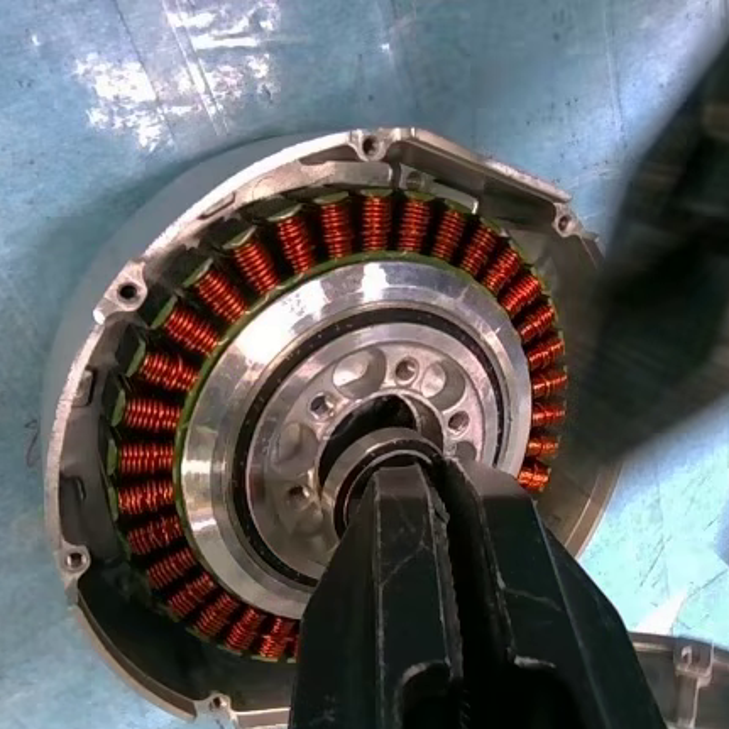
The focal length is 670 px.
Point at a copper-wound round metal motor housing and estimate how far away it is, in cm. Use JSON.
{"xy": [330, 305], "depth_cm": 9.6}
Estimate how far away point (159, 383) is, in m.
0.091
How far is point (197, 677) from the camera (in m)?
0.107
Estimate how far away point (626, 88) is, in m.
0.135
